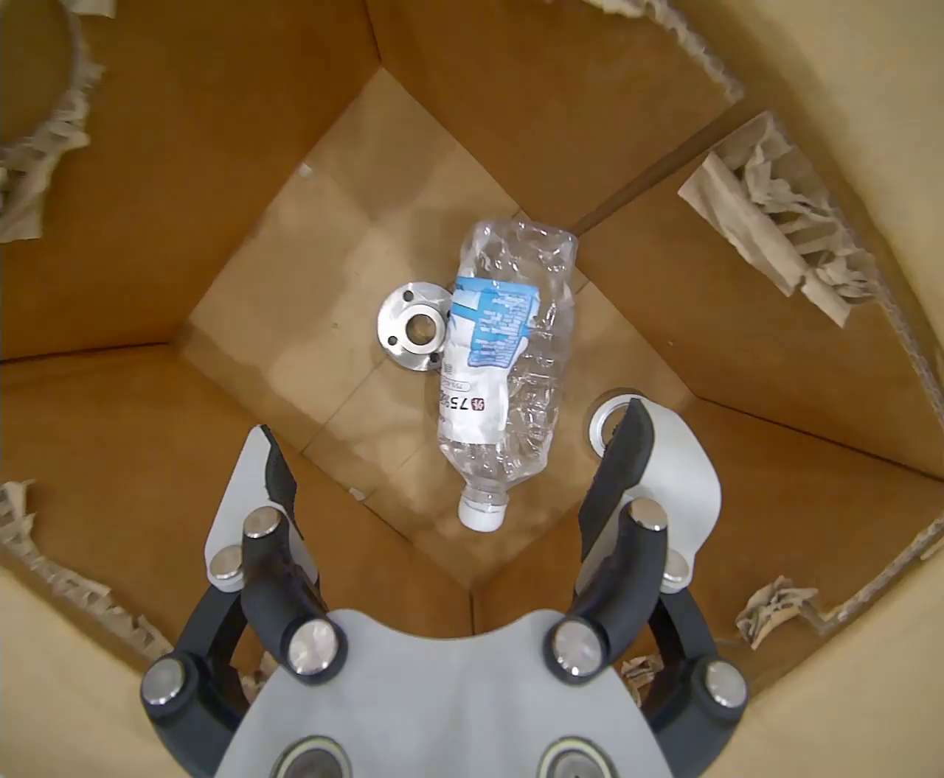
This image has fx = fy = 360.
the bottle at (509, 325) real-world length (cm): 19
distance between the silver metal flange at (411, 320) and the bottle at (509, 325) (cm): 8
